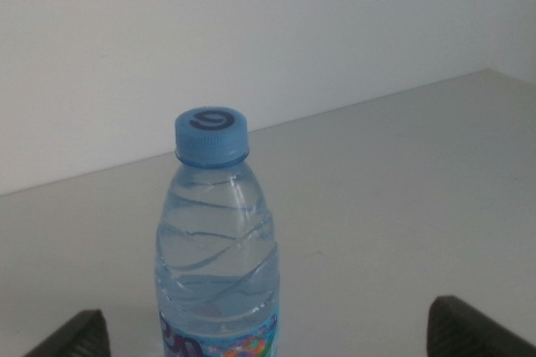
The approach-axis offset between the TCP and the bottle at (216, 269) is 0.118 m.
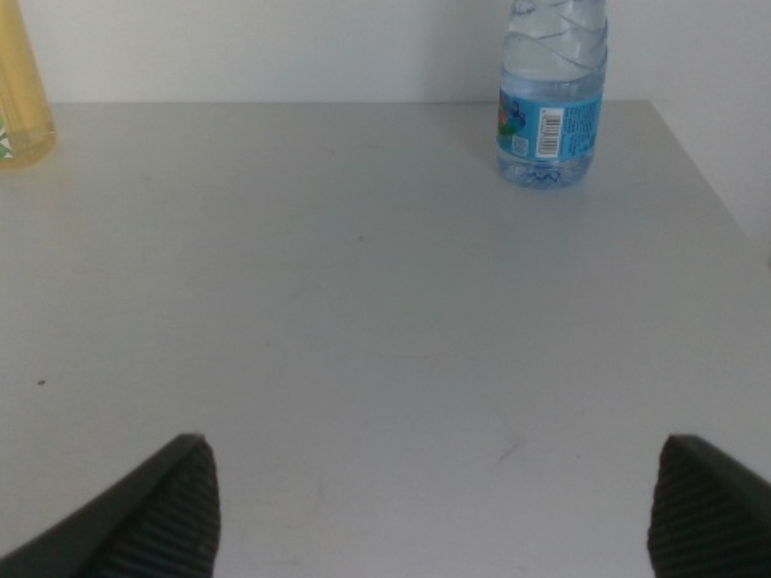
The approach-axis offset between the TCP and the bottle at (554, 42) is 0.350 m.
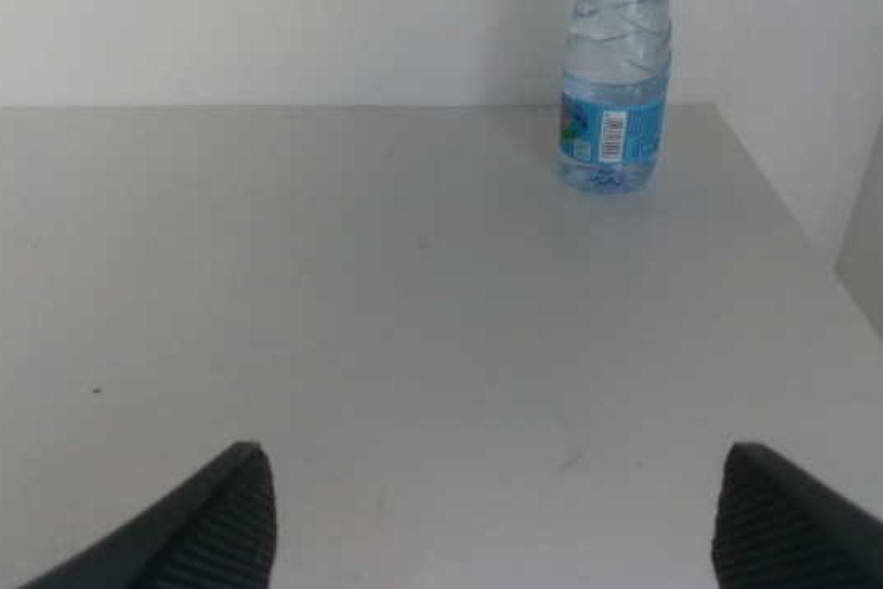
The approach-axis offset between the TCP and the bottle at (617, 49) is 0.351 m.
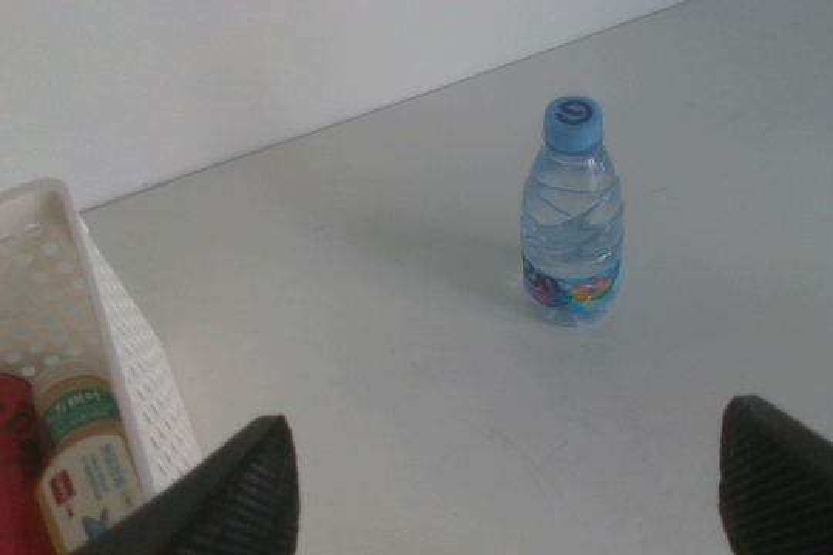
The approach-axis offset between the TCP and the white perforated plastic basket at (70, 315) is 0.293 m.
